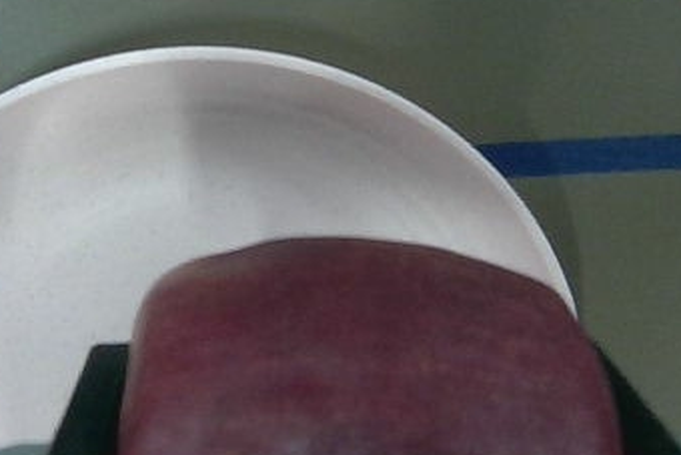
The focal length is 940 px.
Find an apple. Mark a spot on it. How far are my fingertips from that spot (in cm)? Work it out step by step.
Where the fingertips would meet: pixel (342, 386), depth ≈ 15.9 cm
Apple: pixel (367, 453), depth ≈ 11.2 cm
Forward = object depth - fingertip depth = 11.2 - 15.9 = -4.7 cm
Right of the fingertips ≈ 0.0 cm
Down from the fingertips ≈ -0.3 cm
Distance = sqrt(forward^2 + right^2 + down^2) = sqrt((-4.7)^2 + 0.0^2 + (-0.3)^2) = 4.7 cm
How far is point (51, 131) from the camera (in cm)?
22.6
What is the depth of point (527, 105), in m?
0.250
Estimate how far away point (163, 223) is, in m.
0.242
